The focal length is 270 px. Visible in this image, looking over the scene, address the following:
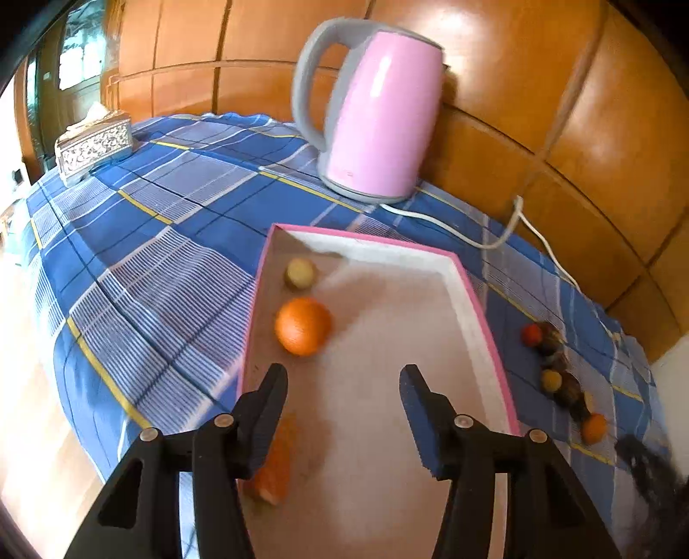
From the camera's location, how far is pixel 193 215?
0.850 feet

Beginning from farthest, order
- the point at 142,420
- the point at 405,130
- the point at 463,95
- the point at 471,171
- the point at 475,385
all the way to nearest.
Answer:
1. the point at 471,171
2. the point at 463,95
3. the point at 405,130
4. the point at 475,385
5. the point at 142,420

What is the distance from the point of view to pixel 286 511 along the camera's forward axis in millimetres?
115

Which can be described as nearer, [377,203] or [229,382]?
[229,382]

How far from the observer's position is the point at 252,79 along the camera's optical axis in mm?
439

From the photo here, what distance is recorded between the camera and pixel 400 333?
21.4cm

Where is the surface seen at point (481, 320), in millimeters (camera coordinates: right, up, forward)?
(122, -19, 210)

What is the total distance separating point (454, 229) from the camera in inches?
13.95

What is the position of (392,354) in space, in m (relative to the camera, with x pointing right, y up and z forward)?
(0.039, -0.043, 0.200)

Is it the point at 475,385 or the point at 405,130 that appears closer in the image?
the point at 475,385

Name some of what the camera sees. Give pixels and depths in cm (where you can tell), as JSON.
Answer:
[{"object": "small beige fruit", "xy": [300, 271], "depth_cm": 20.6}, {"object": "pink-rimmed tray", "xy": [473, 301], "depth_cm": 22.4}, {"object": "silver tissue box", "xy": [94, 143]}, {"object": "pink kettle", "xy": [379, 120], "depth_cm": 25.3}]

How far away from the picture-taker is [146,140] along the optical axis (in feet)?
1.266

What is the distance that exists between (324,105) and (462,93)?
272mm

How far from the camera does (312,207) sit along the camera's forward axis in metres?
0.305

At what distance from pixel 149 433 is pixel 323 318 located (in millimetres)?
123

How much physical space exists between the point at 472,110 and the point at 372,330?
16.67 inches

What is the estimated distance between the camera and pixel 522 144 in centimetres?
32.6

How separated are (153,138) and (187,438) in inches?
25.03
